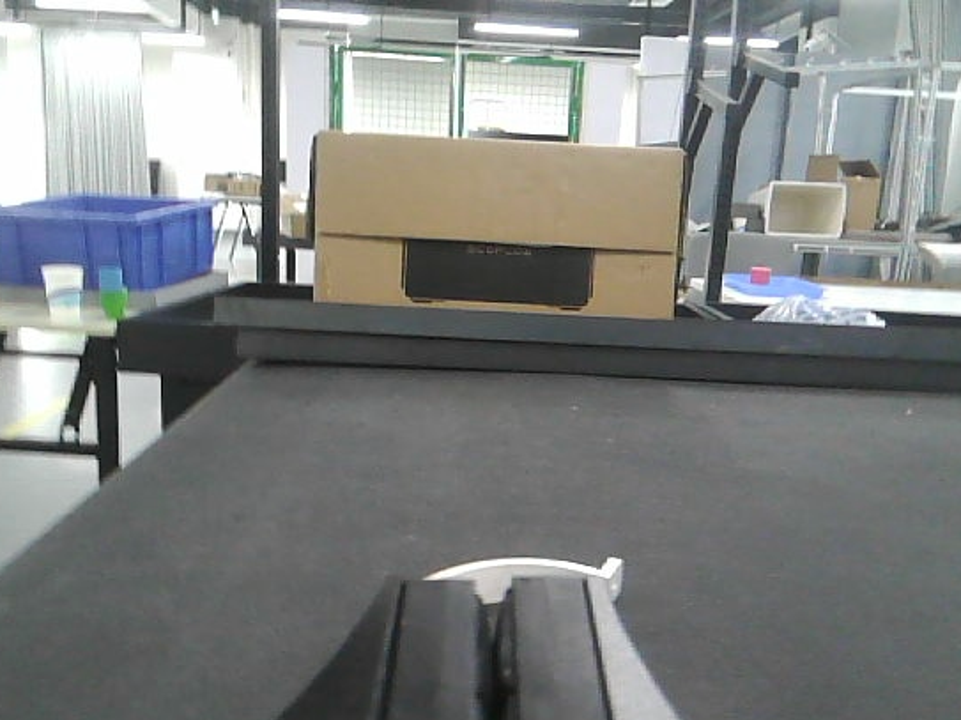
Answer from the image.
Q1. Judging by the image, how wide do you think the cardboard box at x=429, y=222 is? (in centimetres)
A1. I'd put it at 21.1 cm.

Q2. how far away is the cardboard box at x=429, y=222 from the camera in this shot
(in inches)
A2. The camera is 43.4 in from the cardboard box at x=429, y=222.

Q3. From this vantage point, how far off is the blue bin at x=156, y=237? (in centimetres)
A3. Maybe 174.3 cm.

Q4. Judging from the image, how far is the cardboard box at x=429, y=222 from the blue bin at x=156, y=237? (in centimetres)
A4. The distance is about 85.9 cm.

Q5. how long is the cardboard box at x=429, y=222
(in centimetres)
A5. I make the cardboard box at x=429, y=222 about 46.7 cm.

